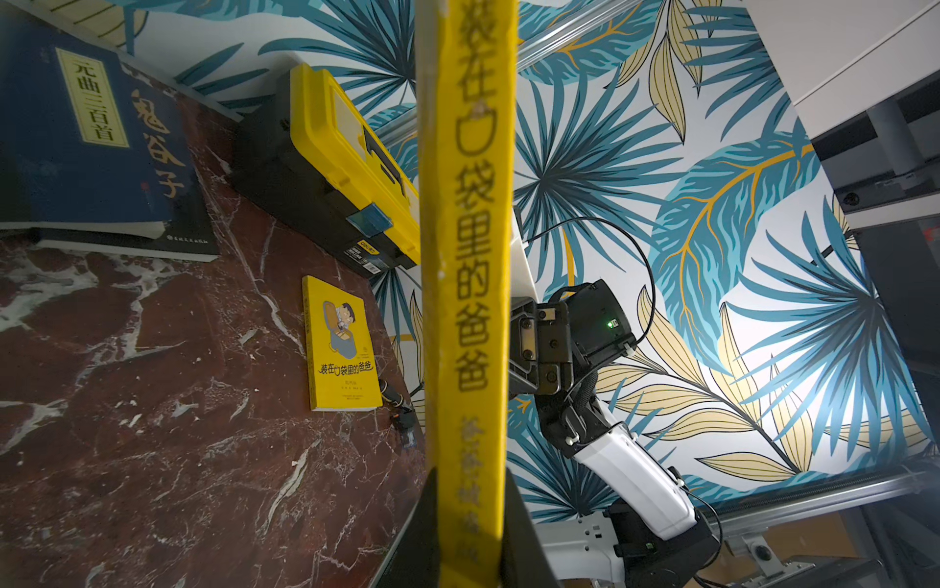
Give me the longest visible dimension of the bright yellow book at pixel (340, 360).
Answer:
About 21.2 centimetres
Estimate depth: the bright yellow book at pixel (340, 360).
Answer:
About 55.7 centimetres
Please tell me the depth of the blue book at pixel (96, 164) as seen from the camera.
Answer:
About 30.1 centimetres
